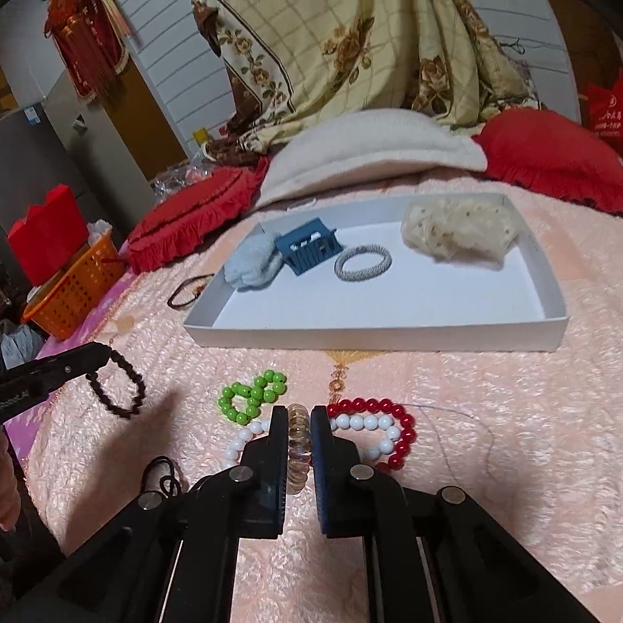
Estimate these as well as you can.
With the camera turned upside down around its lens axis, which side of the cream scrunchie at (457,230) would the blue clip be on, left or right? right
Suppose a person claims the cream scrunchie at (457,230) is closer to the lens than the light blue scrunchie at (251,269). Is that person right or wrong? right
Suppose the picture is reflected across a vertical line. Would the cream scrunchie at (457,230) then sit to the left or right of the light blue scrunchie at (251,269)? left
